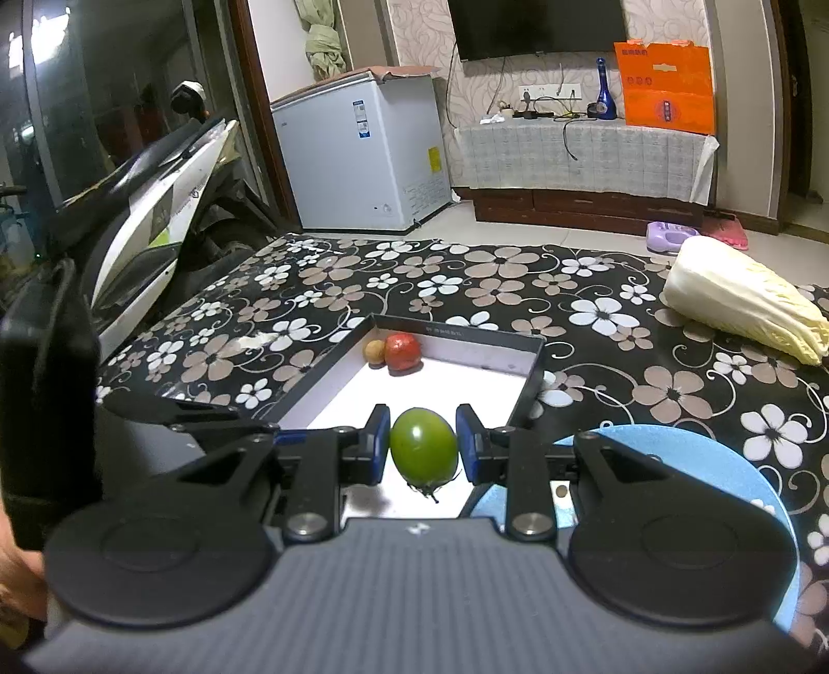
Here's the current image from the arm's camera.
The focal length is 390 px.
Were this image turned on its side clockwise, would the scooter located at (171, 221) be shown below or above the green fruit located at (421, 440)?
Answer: Above
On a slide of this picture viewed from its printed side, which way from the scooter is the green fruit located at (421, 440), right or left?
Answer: Right
